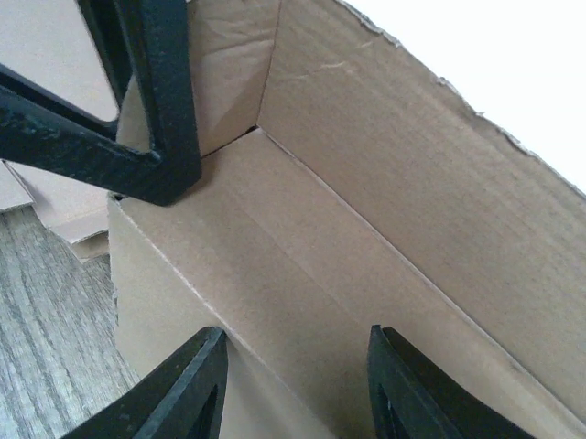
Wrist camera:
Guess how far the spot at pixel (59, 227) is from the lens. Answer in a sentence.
Measured from the camera, the spot at pixel (59, 227) is 9.7 in away.
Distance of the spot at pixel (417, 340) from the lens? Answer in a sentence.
By my estimate, the spot at pixel (417, 340) is 3.8 in from the camera.
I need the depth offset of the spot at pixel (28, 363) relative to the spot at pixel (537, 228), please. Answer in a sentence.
The depth of the spot at pixel (28, 363) exceeds that of the spot at pixel (537, 228) by 5.3 in.
